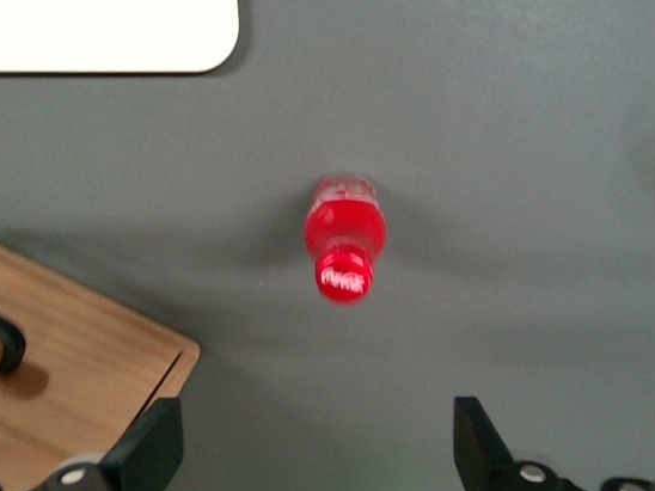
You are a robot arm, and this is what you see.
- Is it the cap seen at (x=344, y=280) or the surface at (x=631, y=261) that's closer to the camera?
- the cap seen at (x=344, y=280)
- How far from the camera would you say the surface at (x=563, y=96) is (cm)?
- 36.4cm
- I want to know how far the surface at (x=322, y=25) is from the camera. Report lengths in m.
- 0.353m
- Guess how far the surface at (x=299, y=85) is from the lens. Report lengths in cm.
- 36.6cm
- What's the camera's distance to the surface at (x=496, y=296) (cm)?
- 41.7cm
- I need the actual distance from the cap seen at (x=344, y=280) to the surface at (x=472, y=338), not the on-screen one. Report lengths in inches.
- 10.2in
